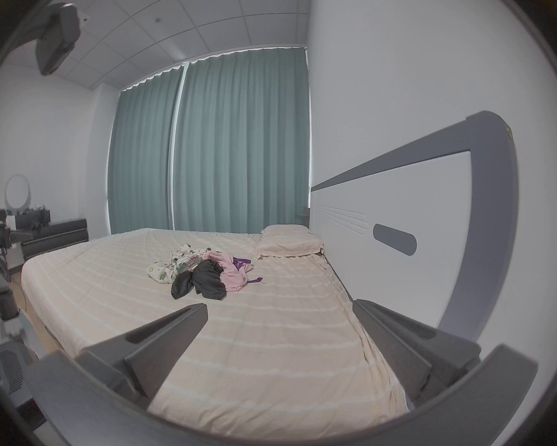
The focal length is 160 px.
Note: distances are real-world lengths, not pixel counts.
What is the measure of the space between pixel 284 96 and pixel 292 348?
227.2 centimetres

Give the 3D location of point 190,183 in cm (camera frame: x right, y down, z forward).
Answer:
(-112.7, -51.2, 186.8)

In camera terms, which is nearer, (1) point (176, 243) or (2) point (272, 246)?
(2) point (272, 246)

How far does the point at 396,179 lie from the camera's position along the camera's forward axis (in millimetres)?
291

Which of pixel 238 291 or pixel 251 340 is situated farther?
pixel 238 291

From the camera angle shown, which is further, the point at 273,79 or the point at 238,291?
the point at 273,79

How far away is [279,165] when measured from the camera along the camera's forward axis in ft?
5.951

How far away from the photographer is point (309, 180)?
1.774 metres

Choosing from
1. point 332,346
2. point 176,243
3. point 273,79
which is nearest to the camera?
point 332,346

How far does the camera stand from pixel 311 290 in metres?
0.586

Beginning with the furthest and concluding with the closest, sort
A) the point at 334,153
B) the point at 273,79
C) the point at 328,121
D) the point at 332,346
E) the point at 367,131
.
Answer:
the point at 273,79, the point at 328,121, the point at 334,153, the point at 367,131, the point at 332,346

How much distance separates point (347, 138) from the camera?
60.0 centimetres

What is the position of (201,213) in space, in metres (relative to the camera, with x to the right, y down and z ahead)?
(-0.988, -0.122, 1.923)

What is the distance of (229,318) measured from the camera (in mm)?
416

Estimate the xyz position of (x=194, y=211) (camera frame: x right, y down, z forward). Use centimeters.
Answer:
(-108.2, -15.5, 192.1)

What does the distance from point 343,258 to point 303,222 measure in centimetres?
112.0

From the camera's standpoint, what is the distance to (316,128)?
1.334 metres

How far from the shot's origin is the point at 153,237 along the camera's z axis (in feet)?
4.143

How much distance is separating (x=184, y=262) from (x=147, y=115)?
269.1cm

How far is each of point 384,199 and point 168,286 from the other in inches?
31.05

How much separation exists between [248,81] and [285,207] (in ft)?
5.674

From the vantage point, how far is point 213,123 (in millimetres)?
1744

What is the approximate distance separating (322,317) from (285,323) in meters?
0.115
